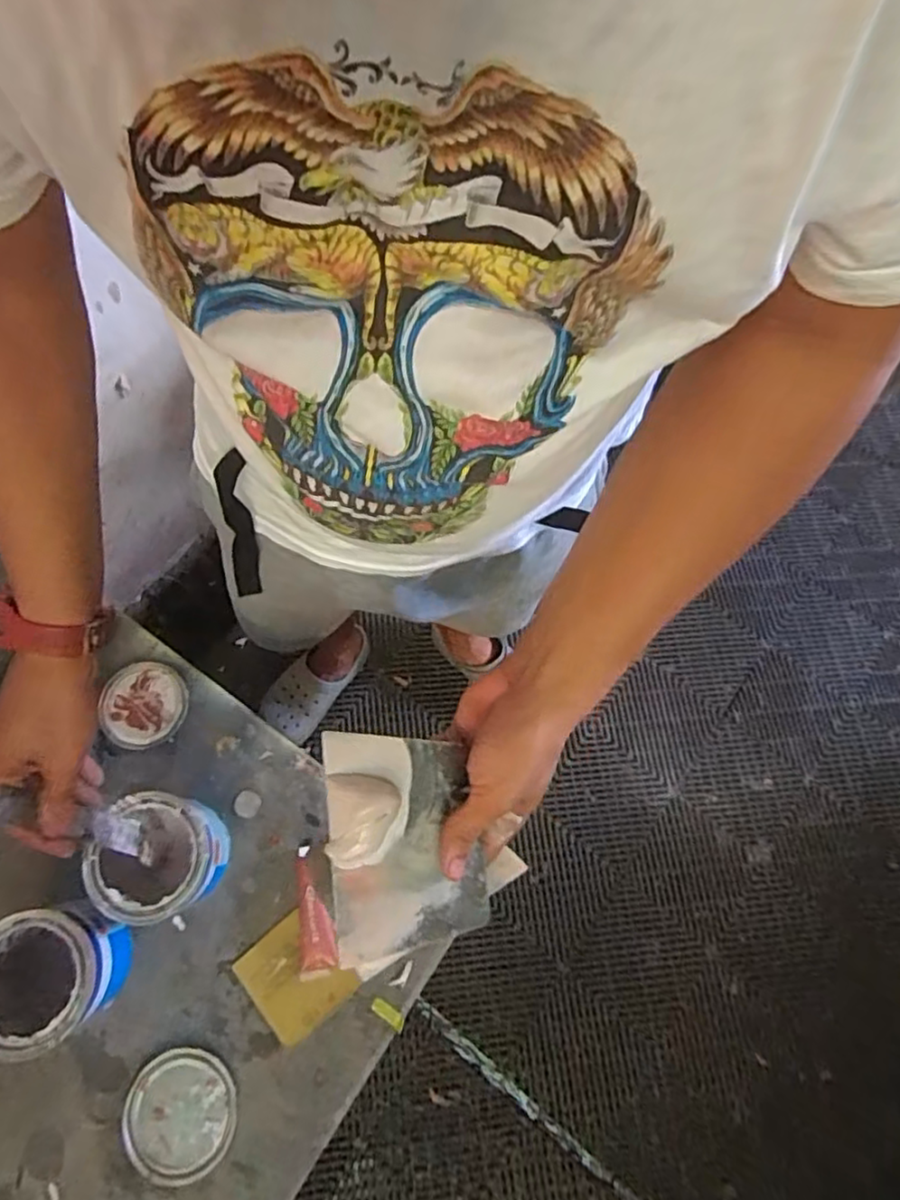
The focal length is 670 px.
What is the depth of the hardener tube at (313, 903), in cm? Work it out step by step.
Endpoints: (308, 845), (318, 976)
Physical span ≈ 13.2 cm
Span in the image = sqrt((318 - 308)^2 + (976 - 845)^2) = 131 px
Distance = focal length * physical span / span in the image = 670 * 13.2 / 131 = 67.5 cm
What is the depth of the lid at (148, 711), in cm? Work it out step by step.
Endpoints: (97, 706), (188, 706)
Physical span ≈ 10.1 cm
Span in the image = 188 - 97 = 91 px
Distance = focal length * physical span / span in the image = 670 * 10.1 / 91 = 74.4 cm
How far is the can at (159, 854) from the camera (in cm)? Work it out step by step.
Endpoints: (81, 859), (230, 859)
Physical span ≈ 14.1 cm
Span in the image = 230 - 81 = 149 px
Distance = focal length * physical span / span in the image = 670 * 14.1 / 149 = 63.4 cm
